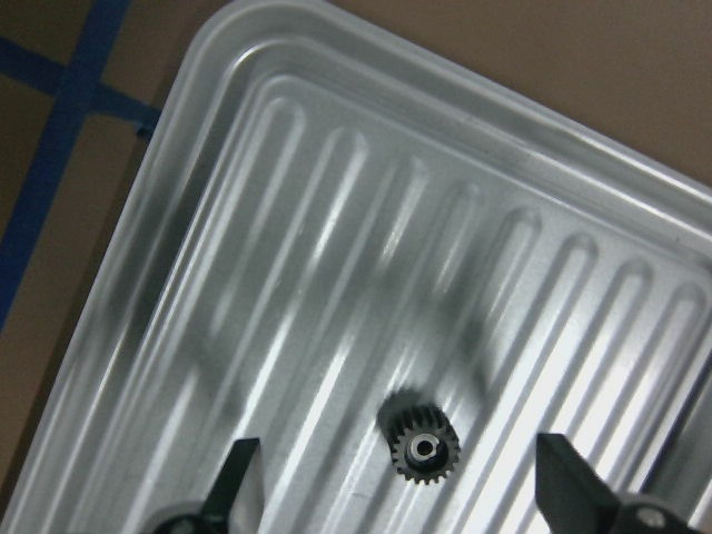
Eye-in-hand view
- From the camera, how far is the spot at (310, 325)? Tell me briefly.
- Roughly 16.3 centimeters from the viewpoint.
- what's the real distance the spot at (363, 359) to the spot at (46, 347)
Answer in a sentence.
- I'd say 9.9 centimeters.
- What's the distance to the spot at (46, 347) from the camera position? Tell me briefly.
- Somewhere near 16.1 centimeters.
- How much distance separates the camera from the spot at (363, 359)? Tell me briefly.
- Roughly 16.5 centimeters.
